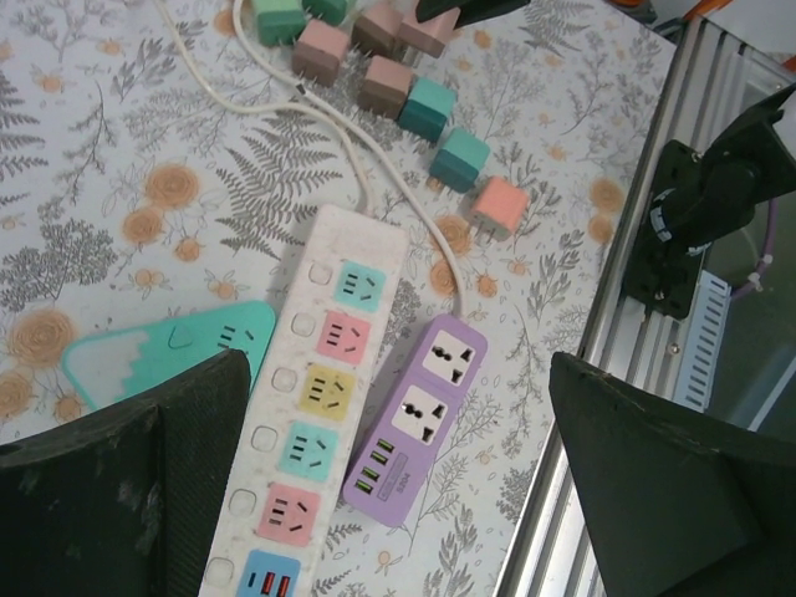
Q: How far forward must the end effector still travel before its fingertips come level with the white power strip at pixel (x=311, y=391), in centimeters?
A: Approx. 9.1 cm.
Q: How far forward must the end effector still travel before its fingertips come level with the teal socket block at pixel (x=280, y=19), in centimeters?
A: Approx. 38.7 cm.
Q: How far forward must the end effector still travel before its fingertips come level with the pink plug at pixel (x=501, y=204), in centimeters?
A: Approx. 26.1 cm.
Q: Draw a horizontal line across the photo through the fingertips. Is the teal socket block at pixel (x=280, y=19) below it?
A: No.
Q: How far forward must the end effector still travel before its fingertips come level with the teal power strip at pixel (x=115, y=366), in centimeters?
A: Approx. 8.2 cm.
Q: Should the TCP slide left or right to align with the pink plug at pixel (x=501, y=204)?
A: Right.
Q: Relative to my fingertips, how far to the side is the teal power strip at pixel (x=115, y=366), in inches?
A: 7.1 in to the left.
